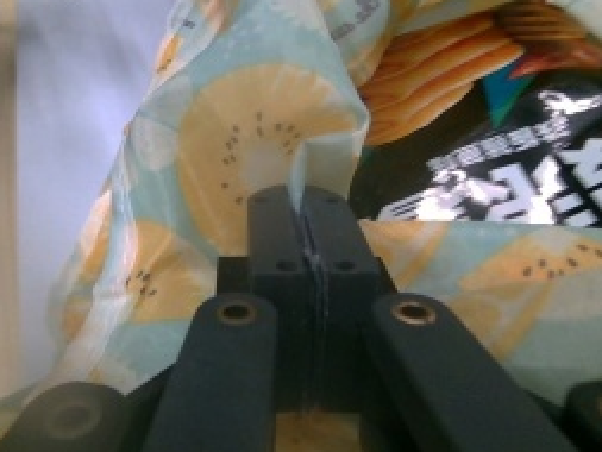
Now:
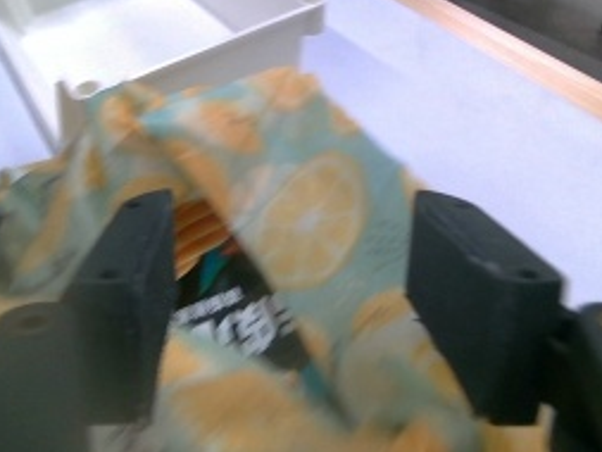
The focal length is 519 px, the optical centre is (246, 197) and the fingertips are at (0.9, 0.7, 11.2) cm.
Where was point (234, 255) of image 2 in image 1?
[543, 71]
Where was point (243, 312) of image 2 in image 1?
[581, 150]
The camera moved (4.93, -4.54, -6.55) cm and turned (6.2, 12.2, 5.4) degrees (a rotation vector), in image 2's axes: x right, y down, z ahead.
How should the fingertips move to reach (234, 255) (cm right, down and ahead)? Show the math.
In image 1: (543, 71)
Lens distortion: small
Corrected for the turn = (543, 71) rotated by (-6.2, -12.2, -5.4) degrees = (397, 118)
Shift in x = 397 - 234 = 163 px
Pixels from centre = 397 - 246 = 151 px
Depth = (focal length × move right - pixels from centre × move ahead) / shift = (519 × 4.93 - 151 × (-6.55)) / 163 = (2558.67 - (-989.05)) / 163 = 3547.72 / 163 = 21.8 cm
Right of the camera = (x - centre x) × depth / focal length = (234 - 246) × 21.8 / 519 = -0.5 cm
Down from the camera = (y - centre y) × depth / focal length = (255 - 197) × 21.8 / 519 = 2.4 cm
From the fingertips = (right, down, depth) - fingertips = (-0.5, 2.4, 21.8) - (0.9, 0.7, 11.2) = (-1.4, 1.7, 10.6) cm
Would closing now pinch that exact spot? no
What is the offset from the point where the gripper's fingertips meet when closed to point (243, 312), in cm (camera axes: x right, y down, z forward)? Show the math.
In image 1: (581, 150)
Lens distortion: small
Corrected for the turn = (581, 150) rotated by (-6.2, -12.2, -5.4) degrees = (437, 185)
Shift in x = 437 - 243 = 194 px
Pixels from centre = 437 - 246 = 191 px
Depth = (focal length × move right - pixels from centre × move ahead) / shift = (519 × 4.93 - 191 × (-6.55)) / 194 = (2558.67 - (-1251.05)) / 194 = 3809.72 / 194 = 19.6 cm
Right of the camera = (x - centre x) × depth / focal length = (243 - 246) × 19.6 / 519 = -0.1 cm
Down from the camera = (y - centre y) × depth / focal length = (312 - 197) × 19.6 / 519 = 4.3 cm
From the fingertips = (right, down, depth) - fingertips = (-0.1, 4.3, 19.6) - (0.9, 0.7, 11.2) = (-1.0, 3.6, 8.4) cm
Would closing now pinch that exact spot? no
